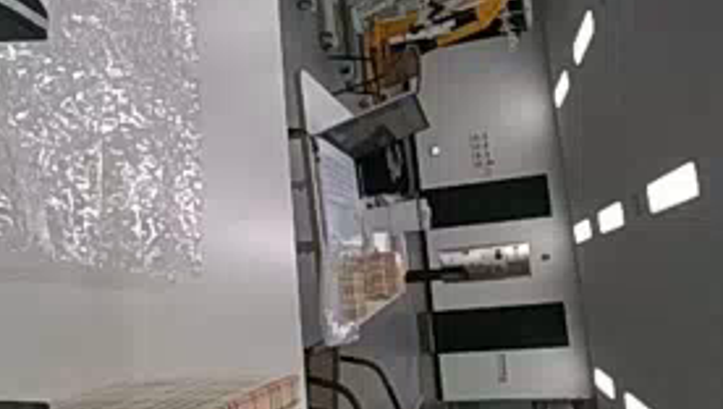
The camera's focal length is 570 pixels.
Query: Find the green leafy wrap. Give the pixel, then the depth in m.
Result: not in frame
Query: Point to the bubble wrap, then give the depth in m.
Result: x=72, y=103, 0.28 metres
